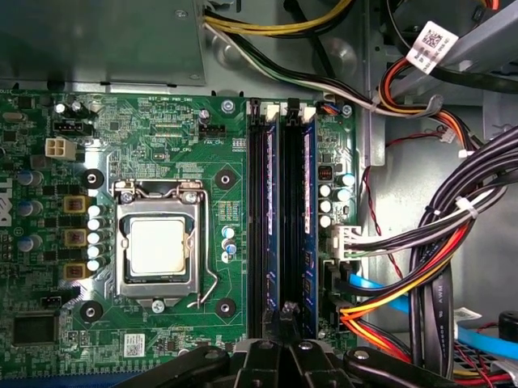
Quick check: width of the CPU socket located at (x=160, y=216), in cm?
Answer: 5.0 centimeters.
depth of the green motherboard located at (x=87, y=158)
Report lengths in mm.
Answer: 181 millimeters.
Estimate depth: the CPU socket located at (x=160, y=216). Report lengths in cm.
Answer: 18.0 centimeters.
